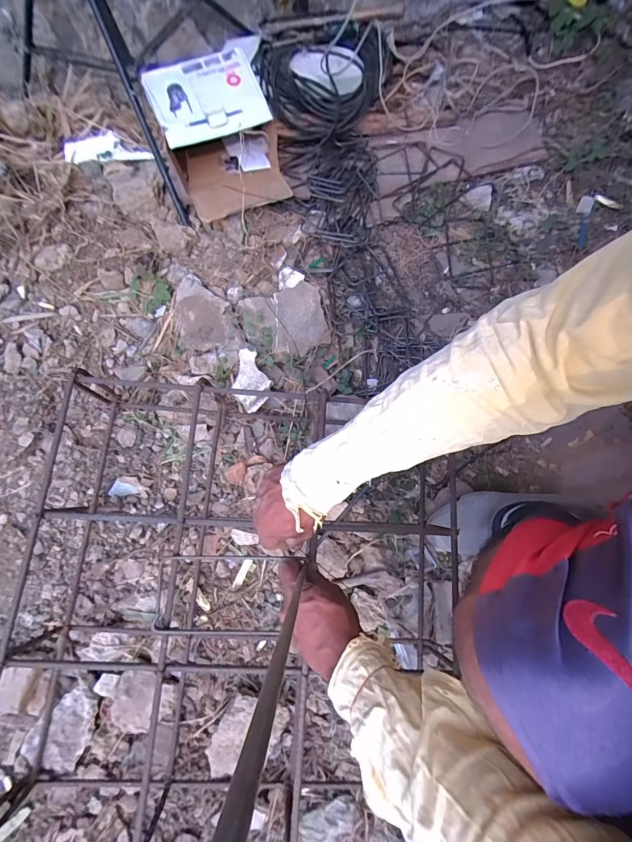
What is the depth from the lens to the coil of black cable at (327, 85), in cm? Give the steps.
Edges: (252, 66), (388, 66)
Actual size across the line of sight ~ 31.8 cm
Size in the image = 388 - 252 = 136 px
Focal length ~ 370 px
Depth = focal length * actual size / size in the image = 370 * 31.8 / 136 = 86.5 cm
